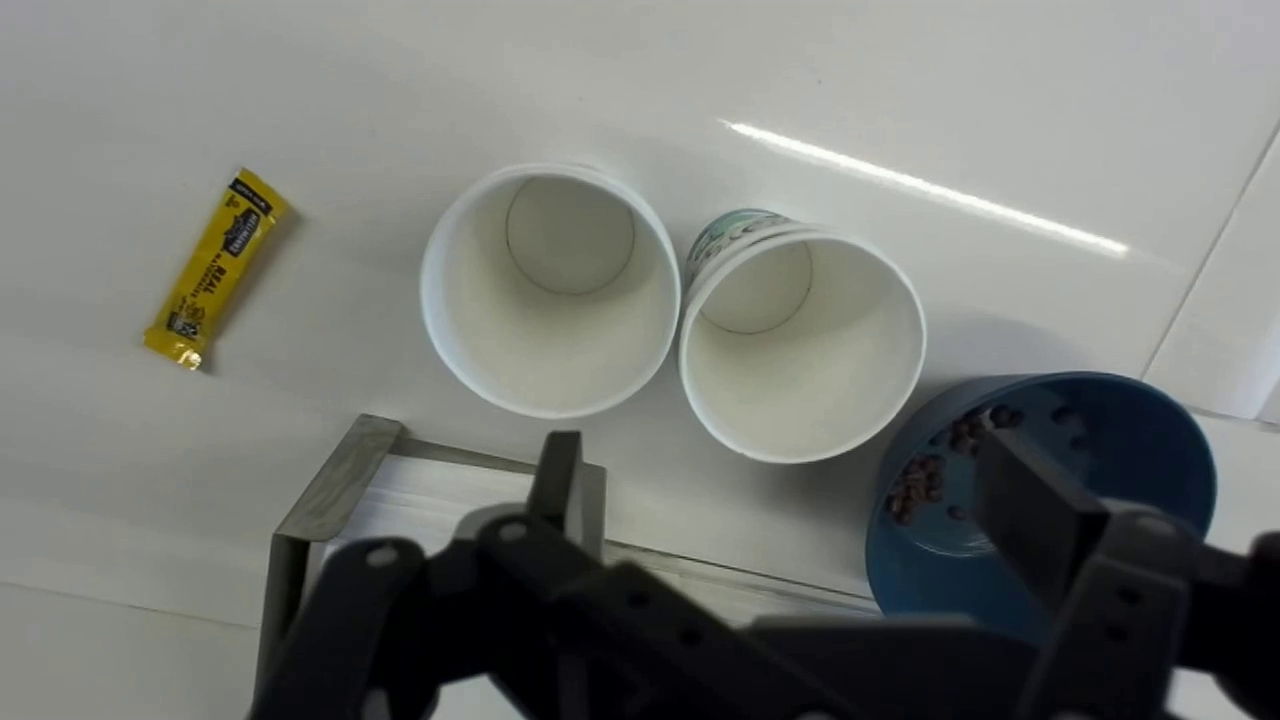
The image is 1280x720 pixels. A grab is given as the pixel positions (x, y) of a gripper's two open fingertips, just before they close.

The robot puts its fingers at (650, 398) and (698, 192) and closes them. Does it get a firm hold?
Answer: Yes

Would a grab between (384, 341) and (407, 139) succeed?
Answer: No

